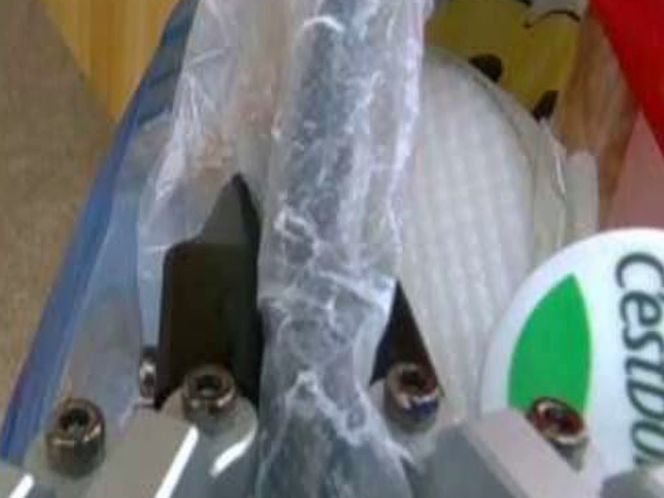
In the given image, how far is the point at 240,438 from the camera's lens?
86 millimetres

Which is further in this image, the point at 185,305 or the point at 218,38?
the point at 218,38

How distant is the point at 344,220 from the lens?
9.4 centimetres

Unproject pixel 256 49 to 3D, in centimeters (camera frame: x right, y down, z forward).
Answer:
(-1.3, -2.6, 11.5)

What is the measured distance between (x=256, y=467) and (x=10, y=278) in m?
0.453

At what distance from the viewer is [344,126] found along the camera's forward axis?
95 millimetres

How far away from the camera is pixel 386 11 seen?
0.098 m

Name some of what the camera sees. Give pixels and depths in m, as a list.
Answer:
- small round black trash bin [330,152]: 0.094 m

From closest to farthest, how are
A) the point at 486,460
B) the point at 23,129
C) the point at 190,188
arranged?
the point at 486,460 < the point at 190,188 < the point at 23,129

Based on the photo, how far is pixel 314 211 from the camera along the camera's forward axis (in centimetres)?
9.3

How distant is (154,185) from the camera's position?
0.123 meters

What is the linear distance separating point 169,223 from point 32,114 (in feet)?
1.695

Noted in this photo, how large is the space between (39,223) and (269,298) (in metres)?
0.475

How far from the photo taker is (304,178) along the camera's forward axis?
9.4 centimetres

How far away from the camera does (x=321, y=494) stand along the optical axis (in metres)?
0.085

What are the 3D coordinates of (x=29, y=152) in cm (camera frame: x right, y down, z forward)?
(-26.2, -6.3, 54.4)

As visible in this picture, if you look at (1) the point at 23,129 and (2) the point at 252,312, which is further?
(1) the point at 23,129
